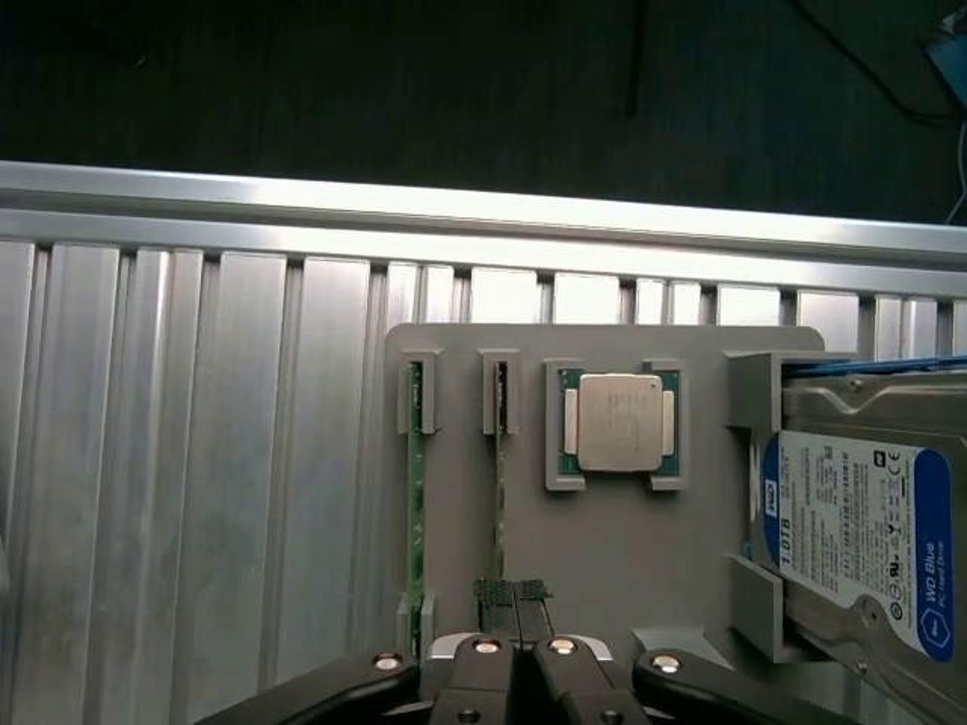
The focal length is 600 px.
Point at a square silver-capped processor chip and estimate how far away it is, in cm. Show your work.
Location: (620, 407)
Edges: (620, 375), (620, 470)
Apparent size = 470 - 375 = 95 px
Physical size ≈ 4.2 cm
Distance = focal length · physical size / apparent size = 600 · 4.2 / 95 = 26.5 cm
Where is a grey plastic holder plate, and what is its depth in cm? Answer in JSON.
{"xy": [626, 555], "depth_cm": 27.4}
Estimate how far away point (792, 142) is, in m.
1.183
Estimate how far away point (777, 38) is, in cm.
119.7
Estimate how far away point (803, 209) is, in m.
1.175
